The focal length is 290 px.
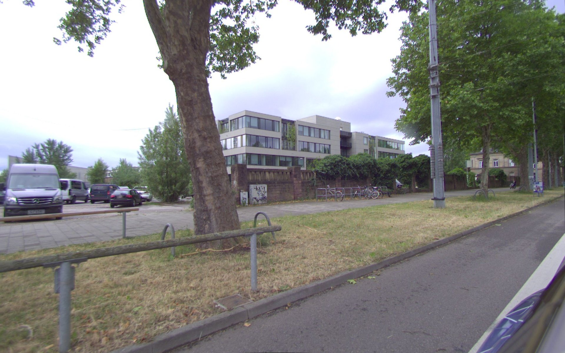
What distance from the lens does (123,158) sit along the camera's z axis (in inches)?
2225

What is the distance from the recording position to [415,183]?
33088 mm

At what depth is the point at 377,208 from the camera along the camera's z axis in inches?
565

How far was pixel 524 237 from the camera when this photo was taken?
295 inches

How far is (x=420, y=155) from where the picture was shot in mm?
35999

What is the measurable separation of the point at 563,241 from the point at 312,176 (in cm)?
1562

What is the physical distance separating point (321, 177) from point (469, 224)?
14082mm

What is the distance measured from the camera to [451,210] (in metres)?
13.1

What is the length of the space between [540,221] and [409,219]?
15.2 ft

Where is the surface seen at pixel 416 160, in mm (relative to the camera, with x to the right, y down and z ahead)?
(15463, -1391, 32782)

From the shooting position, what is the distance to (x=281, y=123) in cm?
6624

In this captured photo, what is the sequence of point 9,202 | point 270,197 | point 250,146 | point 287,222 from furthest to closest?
point 250,146
point 270,197
point 9,202
point 287,222

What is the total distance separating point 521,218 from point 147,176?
2601cm

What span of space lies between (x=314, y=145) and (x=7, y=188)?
2590 inches

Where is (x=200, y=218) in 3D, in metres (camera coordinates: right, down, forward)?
(-1.63, 0.91, 6.06)

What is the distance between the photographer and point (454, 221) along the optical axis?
367 inches

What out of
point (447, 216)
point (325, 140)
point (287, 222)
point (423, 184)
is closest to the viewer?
point (287, 222)

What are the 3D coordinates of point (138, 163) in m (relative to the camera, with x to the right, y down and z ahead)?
(-13.20, -0.90, 27.52)

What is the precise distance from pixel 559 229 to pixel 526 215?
3.80 meters

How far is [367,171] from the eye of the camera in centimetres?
2574

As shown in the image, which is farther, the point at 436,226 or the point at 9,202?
the point at 9,202

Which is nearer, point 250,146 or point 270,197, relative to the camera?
point 270,197

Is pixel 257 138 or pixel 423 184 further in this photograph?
pixel 257 138
